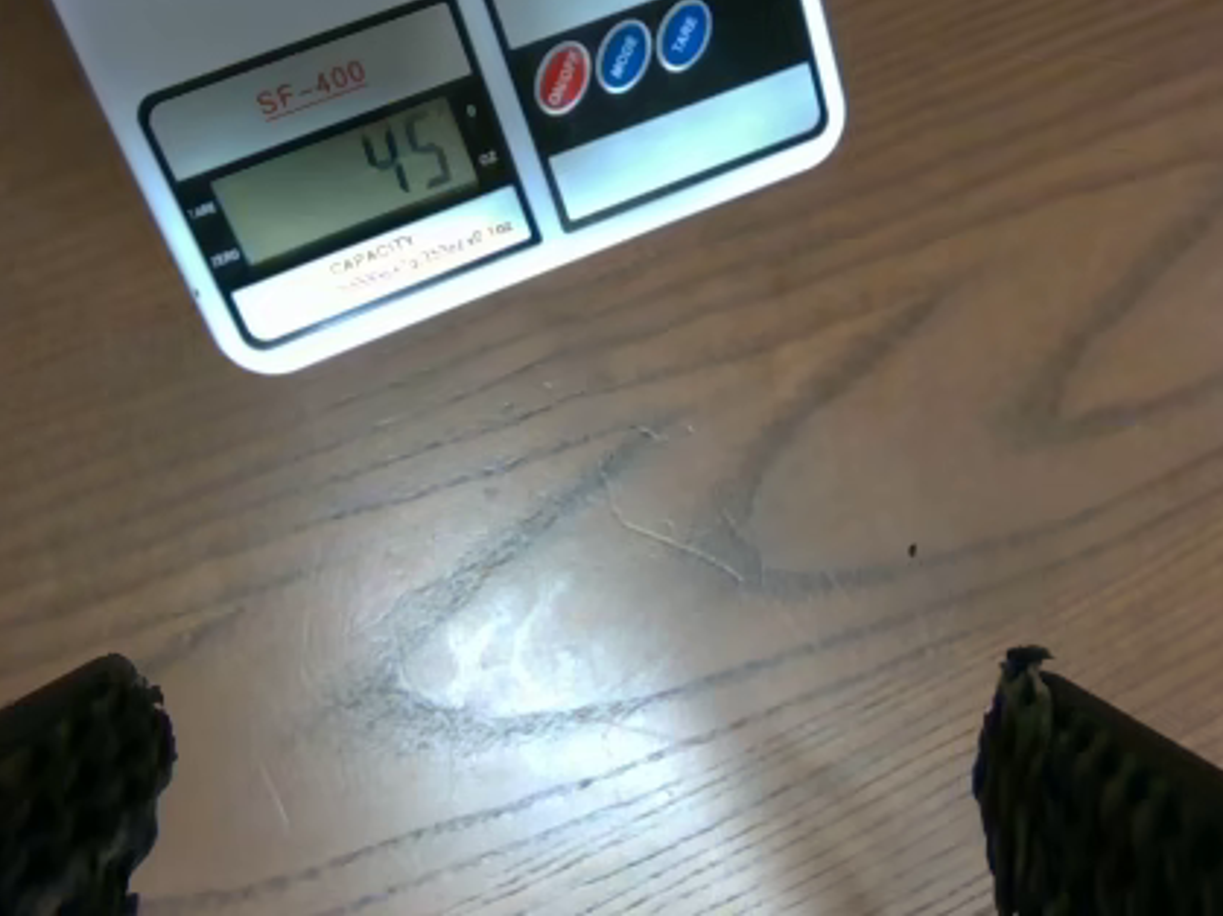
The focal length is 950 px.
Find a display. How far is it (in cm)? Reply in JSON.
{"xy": [389, 167], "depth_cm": 19.8}
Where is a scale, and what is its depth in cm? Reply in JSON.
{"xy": [430, 94], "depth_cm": 19.6}
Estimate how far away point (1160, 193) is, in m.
0.257
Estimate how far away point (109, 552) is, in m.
0.216
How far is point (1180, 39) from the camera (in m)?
0.252
